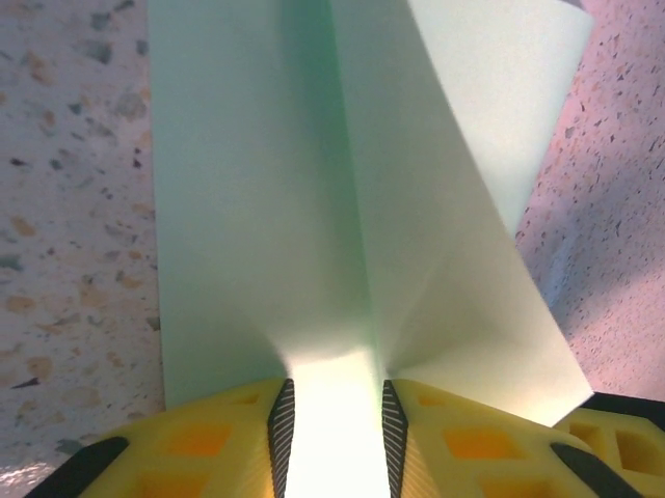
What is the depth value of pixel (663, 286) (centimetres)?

24.2

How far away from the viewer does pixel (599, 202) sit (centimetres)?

14.3

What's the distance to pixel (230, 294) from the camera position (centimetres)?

7.4

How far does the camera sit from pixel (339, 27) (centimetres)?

6.4

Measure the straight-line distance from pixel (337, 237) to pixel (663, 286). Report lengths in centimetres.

25.7

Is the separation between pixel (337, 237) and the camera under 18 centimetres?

Yes.

